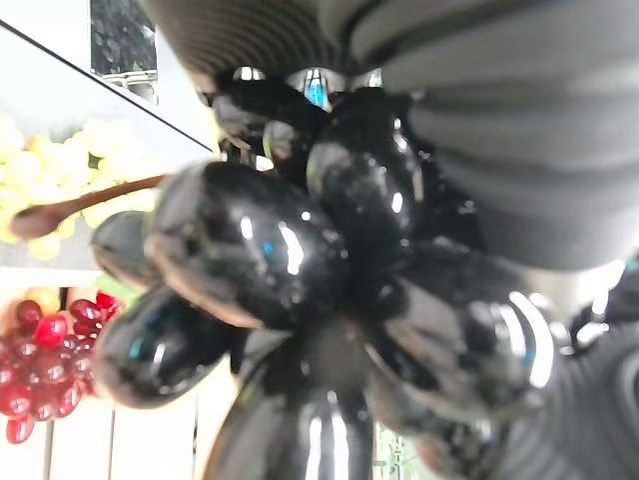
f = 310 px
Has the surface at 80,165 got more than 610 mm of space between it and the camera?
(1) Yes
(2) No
(2)
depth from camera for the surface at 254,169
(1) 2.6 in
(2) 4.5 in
(1)
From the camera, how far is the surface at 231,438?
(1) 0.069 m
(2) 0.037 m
(1)
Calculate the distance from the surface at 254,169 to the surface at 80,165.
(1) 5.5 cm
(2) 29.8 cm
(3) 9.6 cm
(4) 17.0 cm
(2)
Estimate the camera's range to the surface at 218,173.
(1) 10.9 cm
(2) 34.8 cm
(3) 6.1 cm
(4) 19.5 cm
(3)
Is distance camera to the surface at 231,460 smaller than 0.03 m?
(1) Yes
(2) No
(2)
